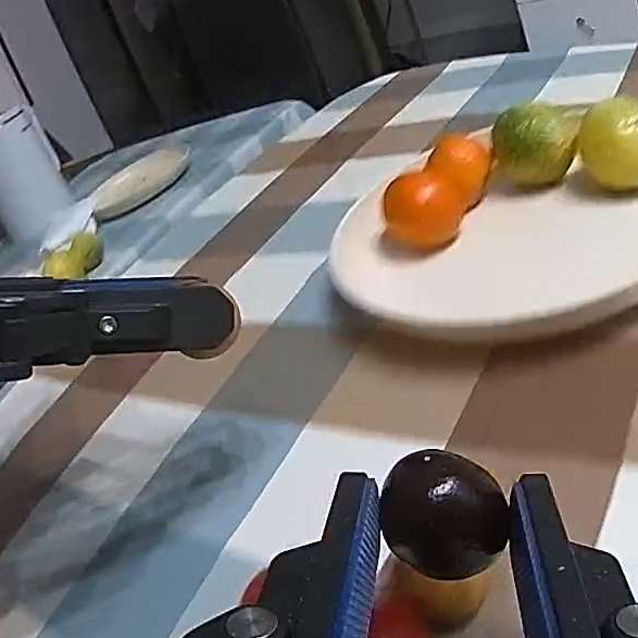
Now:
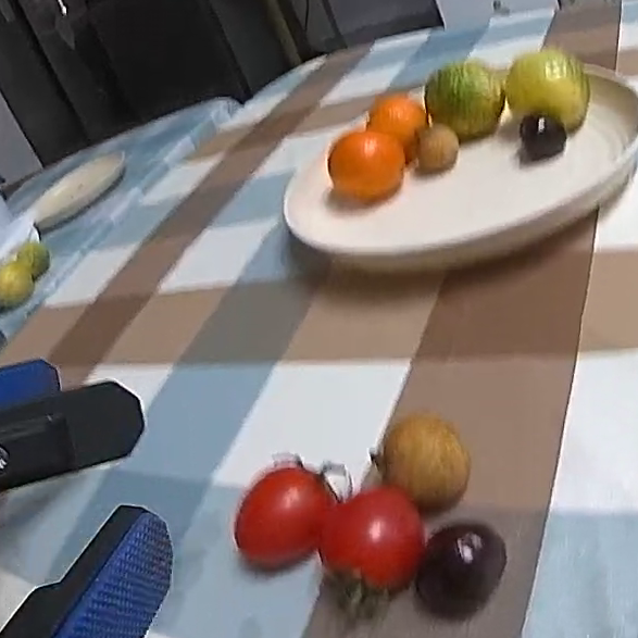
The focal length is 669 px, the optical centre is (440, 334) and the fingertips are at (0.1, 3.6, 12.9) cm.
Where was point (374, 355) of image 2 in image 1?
[408, 431]
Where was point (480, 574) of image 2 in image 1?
out of view
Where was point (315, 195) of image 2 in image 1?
[366, 237]
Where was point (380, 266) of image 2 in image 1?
[425, 333]
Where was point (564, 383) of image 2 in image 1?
[603, 495]
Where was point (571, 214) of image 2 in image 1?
[633, 297]
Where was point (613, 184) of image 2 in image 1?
out of view
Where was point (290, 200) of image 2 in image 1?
[339, 240]
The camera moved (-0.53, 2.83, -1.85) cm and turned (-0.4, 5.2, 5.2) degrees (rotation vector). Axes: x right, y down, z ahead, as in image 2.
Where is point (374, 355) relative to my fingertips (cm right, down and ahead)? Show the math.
Match in image 1: (408, 431)
Lens distortion: small
Without the rotation = (408, 431) rotated by (0.4, -5.2, -5.2) degrees = (356, 432)
Parallax in y = 432 - 355 = 77 px
Pixels from centre = 432 - 334 = 98 px
Depth = (focal length · move down - pixels from centre · move ahead) / parallax = (669 · 2.83 - 98 · (-1.85)) / 77 = (1893.27 - (-181.3)) / 77 = 2074.57 / 77 = 26.9 cm
Right of the camera = (x - centre x) · depth / focal length = (374 - 440) · 26.9 / 669 = -2.7 cm
Down from the camera = (y - centre y) · depth / focal length = (355 - 334) · 26.9 / 669 = 0.8 cm
Offset = (right, down, depth) - fingertips = (-2.7, 0.8, 26.9) - (0.1, 3.6, 12.9) = (-2.8, -2.8, 14.0) cm
Between the fingers? no
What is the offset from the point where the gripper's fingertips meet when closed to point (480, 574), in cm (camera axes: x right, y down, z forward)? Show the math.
Match in image 1: out of view, so can't triangulate
Estimated depth ≈ 16.1 cm
Right of the camera ≈ 1.0 cm
Down from the camera ≈ 6.1 cm
Offset = (right, down, depth) - fingertips = (1.0, 6.1, 16.1) - (0.1, 3.6, 12.9) = (0.9, 2.5, 3.2) cm
Between the fingers? no
